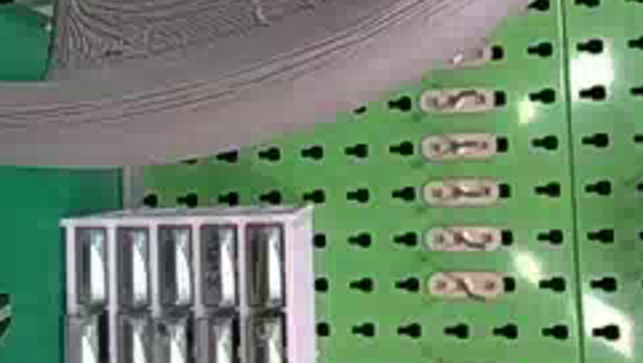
3D dist the point at (233, 156) to the point at (81, 257) - 21 centimetres
the point at (124, 25) z-depth - 13 centimetres
the point at (262, 150) depth estimate - 66 centimetres
the point at (17, 33) vs the point at (470, 57) closest - The point at (17, 33)
depth at the point at (233, 156) - 66 centimetres
front-most of the point at (612, 313), the point at (81, 257) - The point at (81, 257)
real distance the point at (470, 57) to the point at (124, 25) - 56 centimetres
